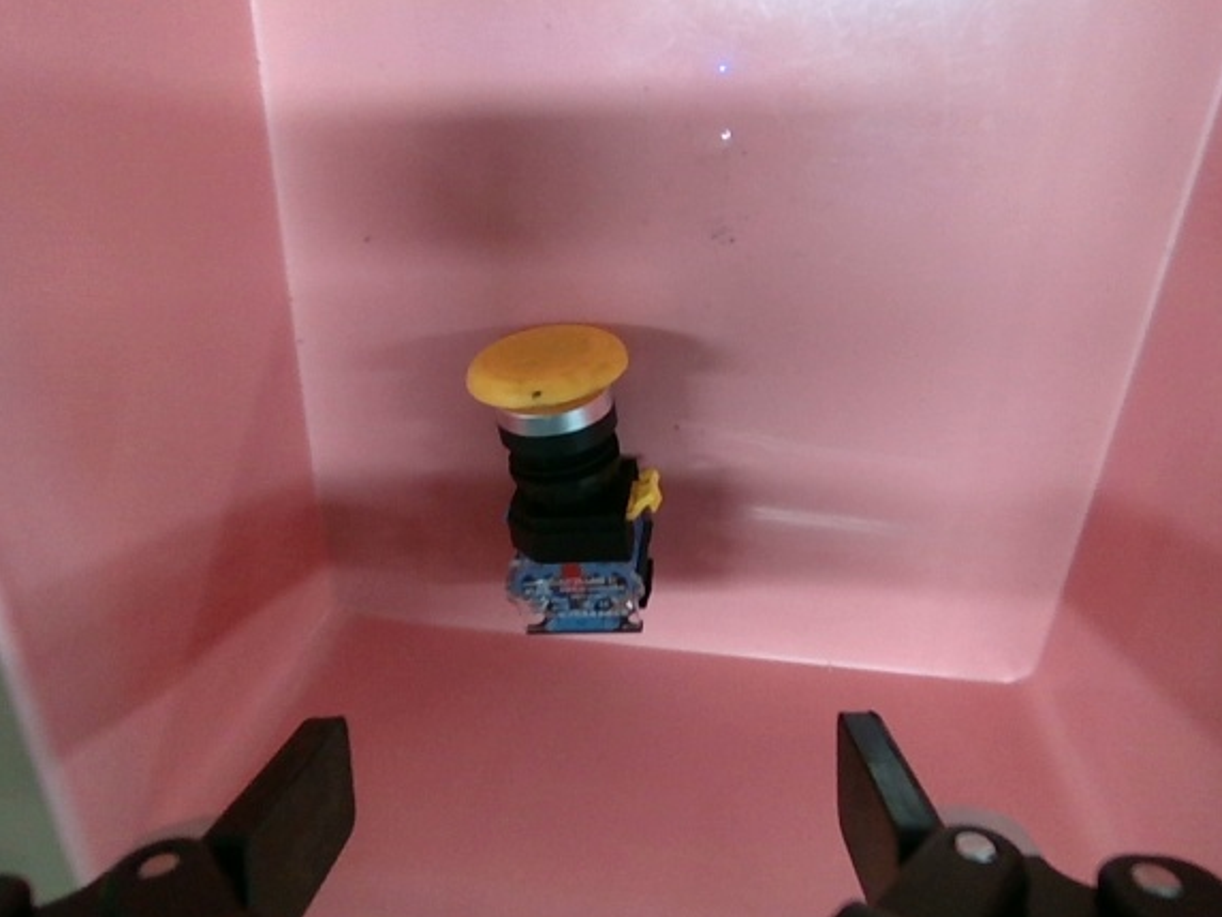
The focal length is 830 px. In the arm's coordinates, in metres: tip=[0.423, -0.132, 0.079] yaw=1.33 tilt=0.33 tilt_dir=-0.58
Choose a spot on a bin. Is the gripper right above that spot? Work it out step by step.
Bin: at (135, 340)
Spot straight below the gripper: (628, 579)
Error right in the image ≈ -0.098 m
Error up in the image ≈ 0.070 m
Image right, in the arm's axes = (cos(yaw), sin(yaw)) = (cos(1.33), sin(1.33)) = (0.238, 0.971)
Image up, in the arm's axes = (-sin(yaw), cos(yaw)) = (-0.971, 0.238)
Move = error right * image right + error up * image up = -0.098 * (0.238, 0.971) + 0.070 * (-0.971, 0.238) = (-0.091, -0.078) m
Goal = tip + move = (0.423, -0.132) + (-0.091, -0.078) = (0.332, -0.210) m
Length of the move = sqrt((-0.091)^2 + (-0.078)^2) = 0.120 m
Lined up (within 0.02 m)? 0.120 >= 0.02, so no
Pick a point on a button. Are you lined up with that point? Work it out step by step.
Button: at (569, 473)
Spot straight below the gripper: (628, 579)
Error right in the image ≈ -0.013 m
Error up in the image ≈ 0.030 m
Image right, in the arm's axes = (cos(yaw), sin(yaw)) = (cos(1.33), sin(1.33)) = (0.238, 0.971)
Image up, in the arm's axes = (-sin(yaw), cos(yaw)) = (-0.971, 0.238)
Move = error right * image right + error up * image up = -0.013 * (0.238, 0.971) + 0.030 * (-0.971, 0.238) = (-0.032, -0.005) m
Goal = tip + move = (0.423, -0.132) + (-0.032, -0.005) = (0.391, -0.137) m
Length of the move = sqrt((-0.032)^2 + (-0.005)^2) = 0.032 m
Lined up (within 0.02 m)? 0.032 >= 0.02, so no
